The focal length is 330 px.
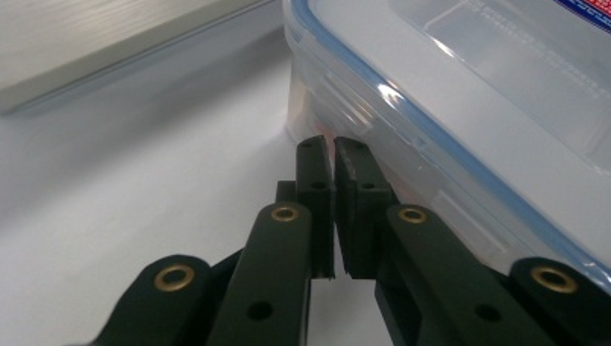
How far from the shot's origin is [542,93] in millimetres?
184

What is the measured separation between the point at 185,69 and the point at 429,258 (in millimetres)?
145

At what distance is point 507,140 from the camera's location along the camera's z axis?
0.166 metres

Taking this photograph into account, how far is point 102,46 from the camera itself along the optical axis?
0.466 ft

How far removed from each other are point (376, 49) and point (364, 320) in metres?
0.138

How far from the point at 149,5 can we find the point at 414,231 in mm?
159

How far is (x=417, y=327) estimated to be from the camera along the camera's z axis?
65 millimetres

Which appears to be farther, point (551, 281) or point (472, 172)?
point (472, 172)

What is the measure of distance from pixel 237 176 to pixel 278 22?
0.098 metres

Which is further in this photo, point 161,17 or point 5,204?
point 161,17

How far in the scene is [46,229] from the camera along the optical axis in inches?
4.73

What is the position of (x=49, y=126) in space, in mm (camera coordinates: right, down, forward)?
(-108, -19, 138)

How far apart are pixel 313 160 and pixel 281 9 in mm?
127

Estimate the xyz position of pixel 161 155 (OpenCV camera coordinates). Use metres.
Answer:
(-0.061, -0.007, 0.139)

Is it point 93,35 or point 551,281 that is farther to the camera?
point 93,35

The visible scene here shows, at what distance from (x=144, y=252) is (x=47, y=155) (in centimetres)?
5.9

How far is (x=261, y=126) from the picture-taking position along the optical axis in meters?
0.152

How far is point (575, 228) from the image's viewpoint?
143 millimetres

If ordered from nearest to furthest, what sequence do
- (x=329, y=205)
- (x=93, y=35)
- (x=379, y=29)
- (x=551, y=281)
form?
(x=551, y=281) < (x=329, y=205) < (x=93, y=35) < (x=379, y=29)

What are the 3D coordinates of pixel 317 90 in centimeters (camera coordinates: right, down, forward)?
(0.4, -2.8, 11.3)

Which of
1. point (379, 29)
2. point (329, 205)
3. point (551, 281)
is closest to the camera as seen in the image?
point (551, 281)

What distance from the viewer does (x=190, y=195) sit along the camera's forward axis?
0.133m

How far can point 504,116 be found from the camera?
0.173m
